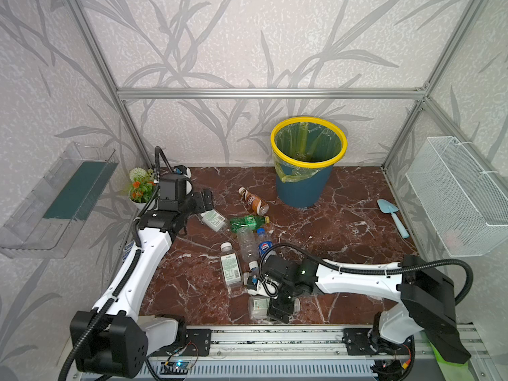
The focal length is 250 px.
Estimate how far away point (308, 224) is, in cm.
102.7
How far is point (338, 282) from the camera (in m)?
0.535
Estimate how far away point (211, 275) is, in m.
0.889
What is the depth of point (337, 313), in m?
0.809
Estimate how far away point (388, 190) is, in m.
1.159
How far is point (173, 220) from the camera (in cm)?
56.5
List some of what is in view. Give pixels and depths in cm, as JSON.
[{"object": "clear unlabelled plastic bottle", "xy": [247, 236], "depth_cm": 92.8}, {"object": "brown Nescafe coffee bottle", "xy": [254, 204], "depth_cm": 102.8}, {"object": "black green work glove", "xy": [444, 337], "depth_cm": 75.2}, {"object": "crushed green plastic bottle", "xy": [247, 220], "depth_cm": 99.6}]
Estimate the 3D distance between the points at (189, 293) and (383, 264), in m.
0.636
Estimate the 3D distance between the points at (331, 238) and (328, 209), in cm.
14.5
